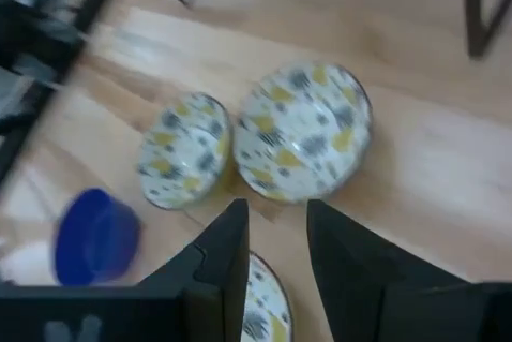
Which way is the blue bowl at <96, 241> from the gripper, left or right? Left
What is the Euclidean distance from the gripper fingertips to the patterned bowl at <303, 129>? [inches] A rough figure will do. About 9 inches
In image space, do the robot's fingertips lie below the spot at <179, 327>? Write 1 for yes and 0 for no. 0
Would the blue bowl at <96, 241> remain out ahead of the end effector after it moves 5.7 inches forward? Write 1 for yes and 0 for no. 1
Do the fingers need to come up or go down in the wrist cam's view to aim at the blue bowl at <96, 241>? Down
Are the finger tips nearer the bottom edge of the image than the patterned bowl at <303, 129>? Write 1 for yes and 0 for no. 1
